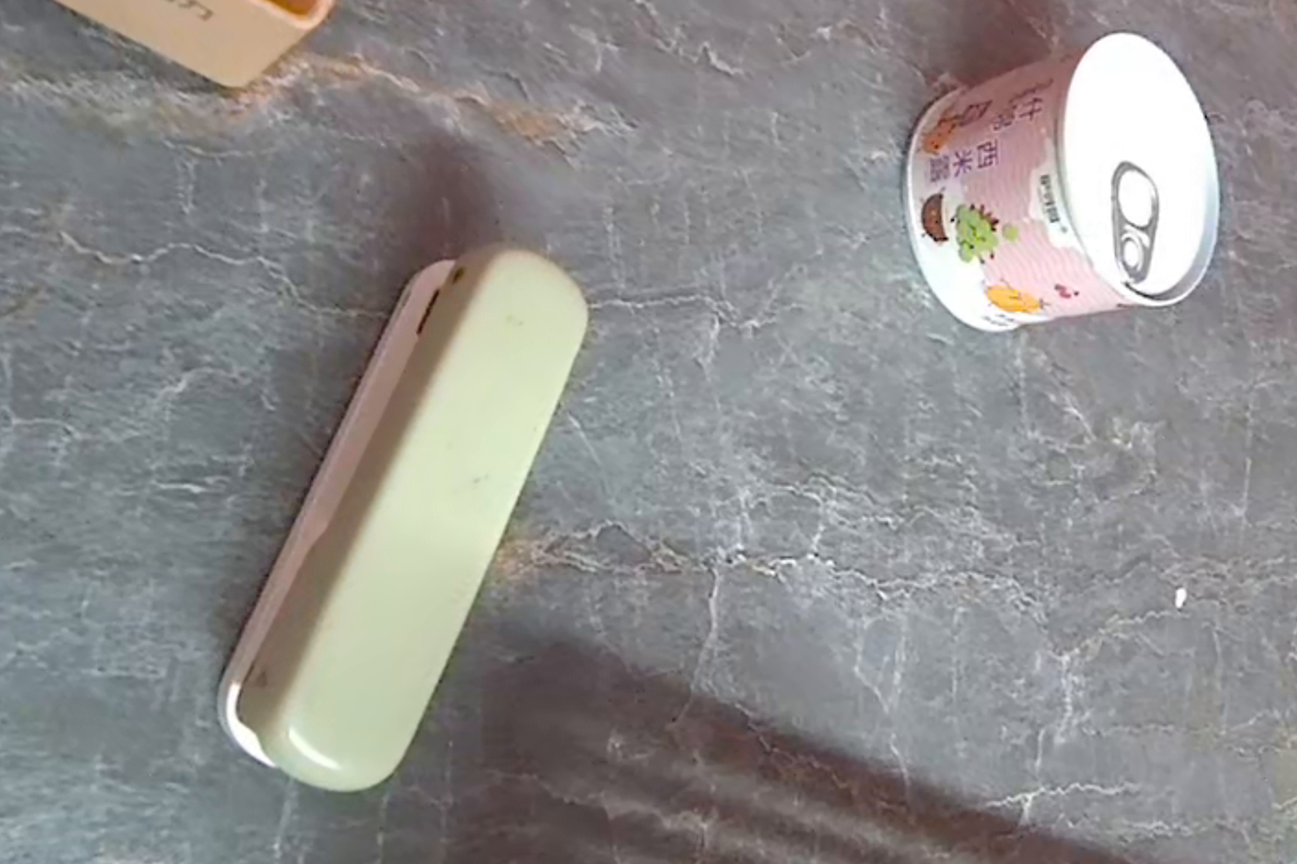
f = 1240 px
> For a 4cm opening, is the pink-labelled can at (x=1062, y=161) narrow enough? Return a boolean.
false
